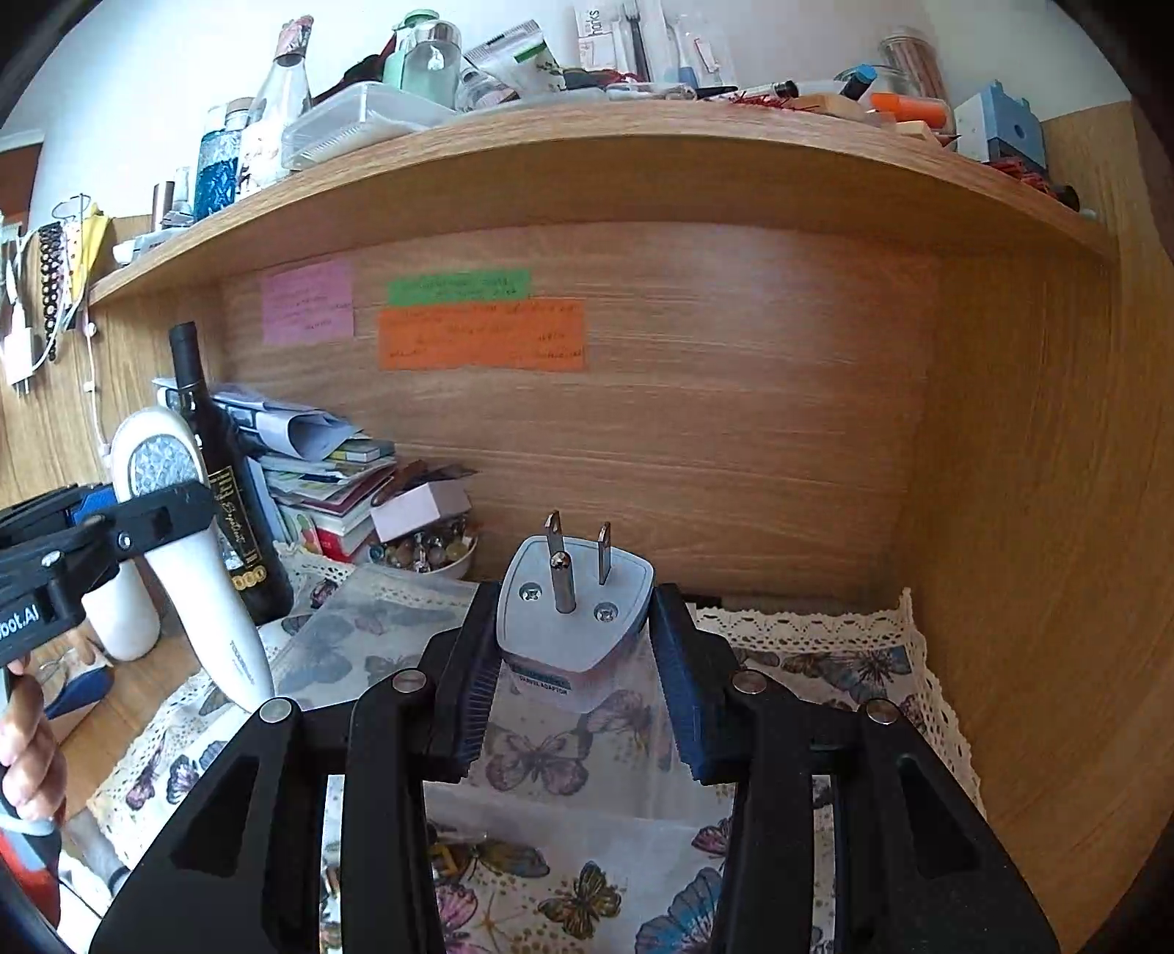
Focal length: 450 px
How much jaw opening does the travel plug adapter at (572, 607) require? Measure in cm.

Close to 3.4 centimetres.

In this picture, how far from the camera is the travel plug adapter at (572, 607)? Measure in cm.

It's about 10.2 centimetres away.

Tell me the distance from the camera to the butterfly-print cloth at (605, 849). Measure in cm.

The camera is 19.4 centimetres from the butterfly-print cloth at (605, 849).

